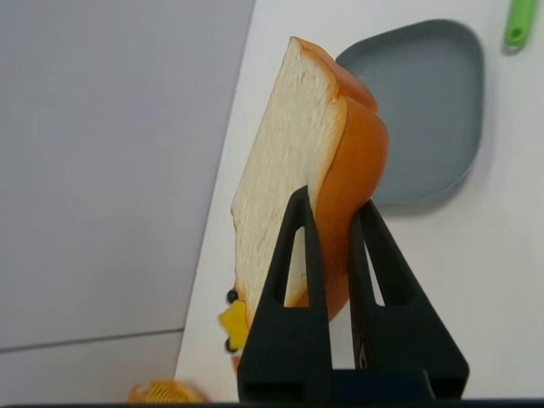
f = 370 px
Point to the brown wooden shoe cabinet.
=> not in view
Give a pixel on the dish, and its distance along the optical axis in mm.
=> x=429, y=107, 265 mm
